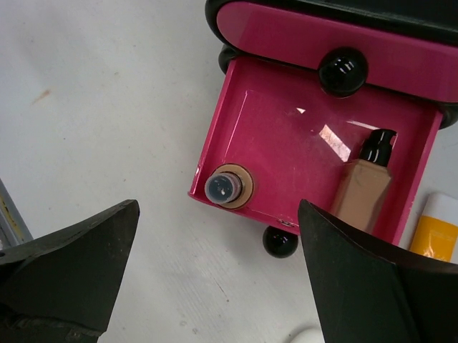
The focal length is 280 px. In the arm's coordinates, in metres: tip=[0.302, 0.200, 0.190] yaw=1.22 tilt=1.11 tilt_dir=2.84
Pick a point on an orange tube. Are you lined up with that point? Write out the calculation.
Orange tube: at (438, 230)
Going straight down, the gripper lands at: (239, 223)
Gap right in the image ≈ 0.199 m
Gap up in the image ≈ -0.008 m
Image right, in the arm's axes = (cos(yaw), sin(yaw)) = (cos(1.22), sin(1.22)) = (0.344, 0.939)
Image up, in the arm's axes = (-sin(yaw), cos(yaw)) = (-0.939, 0.344)
Move = gap right × image right + gap up × image up = 0.199 × (0.344, 0.939) + (-0.008) × (-0.939, 0.344) = (0.076, 0.184) m
Goal = tip + move = (0.302, 0.200) + (0.076, 0.184) = (0.378, 0.384) m
Distance to move = √(0.076² + 0.184²) = 0.199 m
Lined up (within 0.02 m)? 0.199 ≥ 0.02, so no
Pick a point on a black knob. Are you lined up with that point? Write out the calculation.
Black knob: at (342, 70)
Going straight down, the gripper lands at: (239, 223)
Gap right in the image ≈ 0.073 m
Gap up in the image ≈ 0.082 m
Image right, in the arm's axes = (cos(yaw), sin(yaw)) = (cos(1.22), sin(1.22)) = (0.344, 0.939)
Image up, in the arm's axes = (-sin(yaw), cos(yaw)) = (-0.939, 0.344)
Move = gap right × image right + gap up × image up = 0.073 × (0.344, 0.939) + 0.082 × (-0.939, 0.344) = (-0.052, 0.097) m
Goal = tip + move = (0.302, 0.200) + (-0.052, 0.097) = (0.250, 0.297) m
Distance to move = √((-0.052)² + 0.097²) = 0.110 m
Lined up (within 0.02 m)? 0.110 ≥ 0.02, so no
